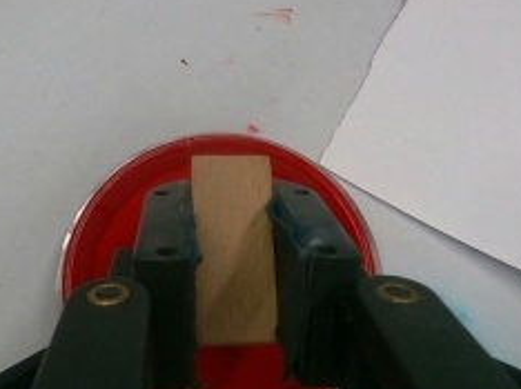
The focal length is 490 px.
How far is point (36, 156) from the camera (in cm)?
14.4
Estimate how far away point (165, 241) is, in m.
0.086
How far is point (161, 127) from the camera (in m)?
0.146
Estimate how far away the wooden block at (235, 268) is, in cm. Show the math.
Physical size ≈ 3.9 cm
Edges: (231, 157), (238, 344)
Size in the image = √((238 - 231)² + (344 - 157)²) = 187 px
Depth = focal length · physical size / size in the image = 490 · 3.9 / 187 = 10.2 cm
